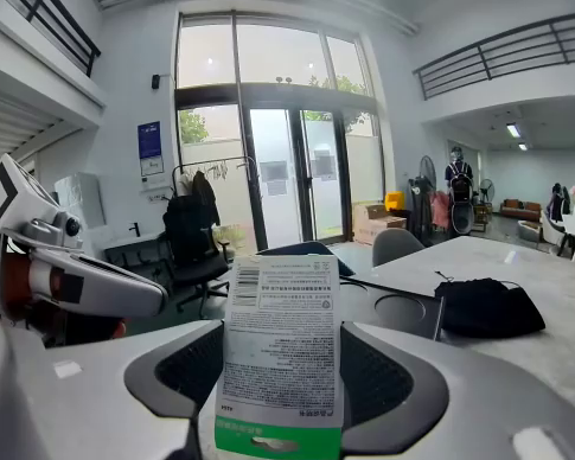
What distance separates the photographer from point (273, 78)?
232.2cm

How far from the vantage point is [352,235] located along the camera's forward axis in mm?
3100

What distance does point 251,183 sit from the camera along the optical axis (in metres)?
2.486

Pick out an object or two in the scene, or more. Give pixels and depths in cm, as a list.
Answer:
- small package [280, 353]: 8.2 cm

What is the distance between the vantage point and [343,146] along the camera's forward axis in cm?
284.5

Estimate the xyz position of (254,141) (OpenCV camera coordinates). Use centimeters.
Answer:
(-48.5, -130.8, 247.7)

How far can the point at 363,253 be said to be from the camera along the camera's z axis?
2.519 metres

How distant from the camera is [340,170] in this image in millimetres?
2927

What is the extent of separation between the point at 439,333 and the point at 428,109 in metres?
4.516

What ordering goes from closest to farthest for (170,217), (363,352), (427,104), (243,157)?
1. (363,352)
2. (170,217)
3. (243,157)
4. (427,104)

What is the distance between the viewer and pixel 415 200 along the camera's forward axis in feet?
8.856

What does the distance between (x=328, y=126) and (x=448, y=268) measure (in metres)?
3.001

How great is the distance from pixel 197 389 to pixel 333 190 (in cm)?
312.3

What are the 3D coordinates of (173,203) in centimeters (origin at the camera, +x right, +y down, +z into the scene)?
(-122.4, -29.5, 172.7)

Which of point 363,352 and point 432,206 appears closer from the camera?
point 363,352

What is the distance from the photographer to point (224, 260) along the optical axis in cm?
168.5

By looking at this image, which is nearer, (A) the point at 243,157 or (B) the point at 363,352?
(B) the point at 363,352

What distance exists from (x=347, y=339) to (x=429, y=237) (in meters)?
3.608
